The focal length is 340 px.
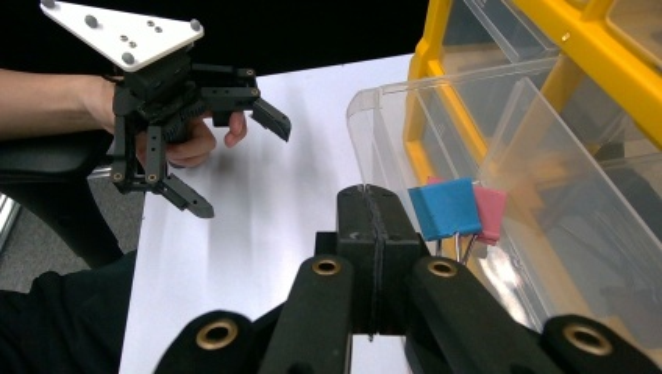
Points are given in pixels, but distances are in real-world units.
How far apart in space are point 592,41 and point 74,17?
0.28 m

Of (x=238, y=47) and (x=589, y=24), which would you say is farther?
(x=238, y=47)

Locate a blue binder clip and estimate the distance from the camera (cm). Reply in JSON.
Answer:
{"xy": [445, 206], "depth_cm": 18.5}

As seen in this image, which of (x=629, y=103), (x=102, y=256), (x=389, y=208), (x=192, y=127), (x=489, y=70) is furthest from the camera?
(x=102, y=256)

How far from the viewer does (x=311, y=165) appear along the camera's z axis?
0.38 m

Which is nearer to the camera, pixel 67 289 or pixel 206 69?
pixel 206 69

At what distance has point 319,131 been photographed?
40.9 cm

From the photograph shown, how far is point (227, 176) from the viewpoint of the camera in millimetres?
375

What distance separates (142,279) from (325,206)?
0.599 feet

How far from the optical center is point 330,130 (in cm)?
40.9

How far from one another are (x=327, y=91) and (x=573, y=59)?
1.110 ft

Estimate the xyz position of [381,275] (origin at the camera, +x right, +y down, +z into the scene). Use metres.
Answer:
(0.012, 0.021, 0.080)

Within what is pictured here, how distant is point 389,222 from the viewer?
0.09m

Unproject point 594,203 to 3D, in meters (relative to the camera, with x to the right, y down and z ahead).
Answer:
(0.097, 0.006, 0.124)

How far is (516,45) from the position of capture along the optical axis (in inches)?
6.46

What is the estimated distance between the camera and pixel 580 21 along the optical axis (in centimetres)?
13.7

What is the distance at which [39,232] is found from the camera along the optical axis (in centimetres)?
117.1

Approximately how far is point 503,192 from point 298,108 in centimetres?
30.4
